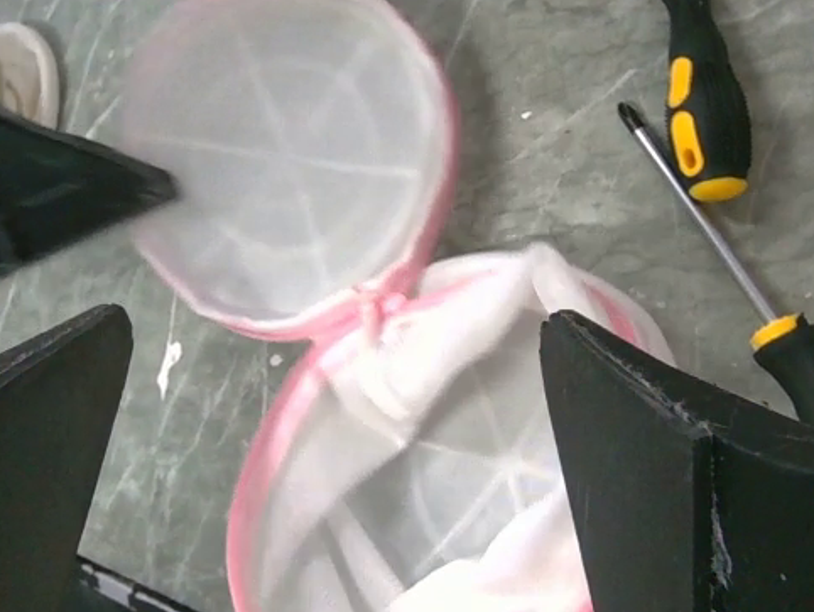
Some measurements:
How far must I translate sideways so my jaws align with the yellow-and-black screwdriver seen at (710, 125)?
4.8 inches right.
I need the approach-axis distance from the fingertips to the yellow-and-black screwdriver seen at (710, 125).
4.0 inches.
